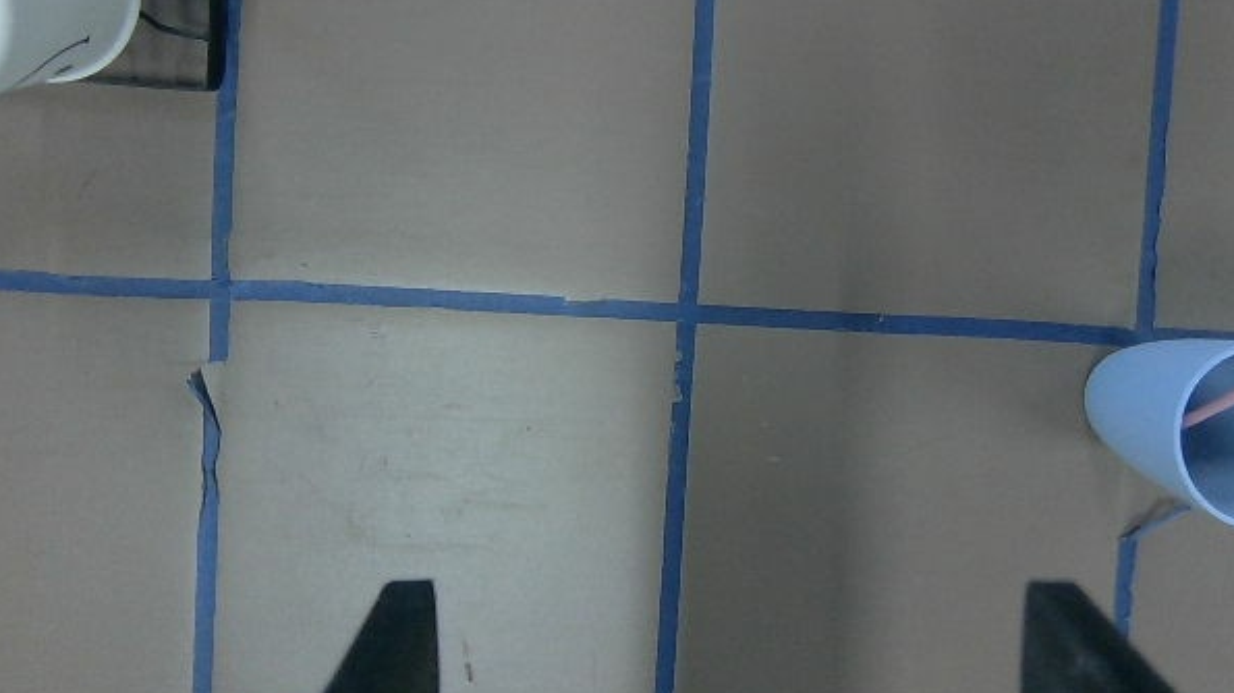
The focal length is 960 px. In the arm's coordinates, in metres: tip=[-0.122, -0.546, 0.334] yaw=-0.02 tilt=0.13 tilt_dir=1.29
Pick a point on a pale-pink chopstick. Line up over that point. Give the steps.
Pale-pink chopstick: at (1208, 411)
Where the gripper would land: (657, 377)
Error right in the image: about 0.272 m
Error up in the image: about -0.021 m
Image right, in the arm's axes = (cos(yaw), sin(yaw)) = (cos(-0.02), sin(-0.02)) = (1.000, -0.020)
Image up, in the arm's axes = (-sin(yaw), cos(yaw)) = (0.020, 1.000)
Move = error right * image right + error up * image up = 0.272 * (1.000, -0.020) + (-0.021) * (0.020, 1.000) = (0.272, -0.026) m
Target = tip + move = (-0.122, -0.546) + (0.272, -0.026) = (0.150, -0.572) m
Distance to move = sqrt(0.272^2 + (-0.026)^2) = 0.273 m
Lined up before the move (within 0.02 m)? 0.273 >= 0.02, so no
